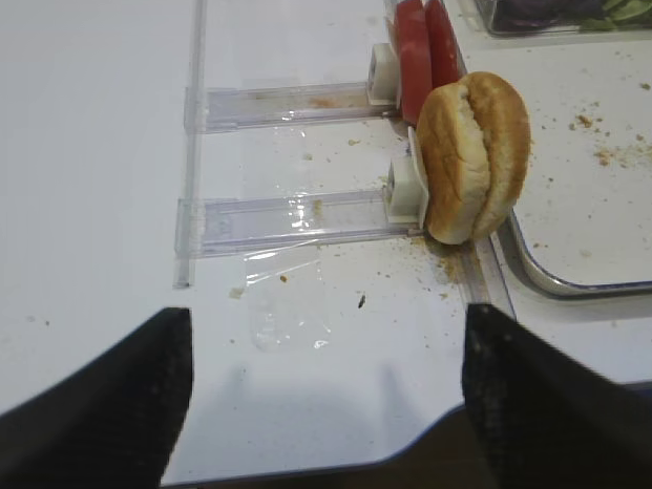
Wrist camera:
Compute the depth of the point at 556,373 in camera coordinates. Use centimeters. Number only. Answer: 9
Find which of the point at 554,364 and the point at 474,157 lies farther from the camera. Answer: point at 474,157
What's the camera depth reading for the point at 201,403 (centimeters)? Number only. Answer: 27
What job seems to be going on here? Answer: It looks like food is being prepared, perhaps a burger or sandwich being put together.
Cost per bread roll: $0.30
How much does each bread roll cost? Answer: $0.30
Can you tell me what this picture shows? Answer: A bun stands on its edge on a crumb-dusted white surface with clear plastic rails, next to a metal-rimmed tray, with dark gripper fingers at the bottom corners.
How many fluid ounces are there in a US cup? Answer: There are 8 US fluid ounces in one US cup.
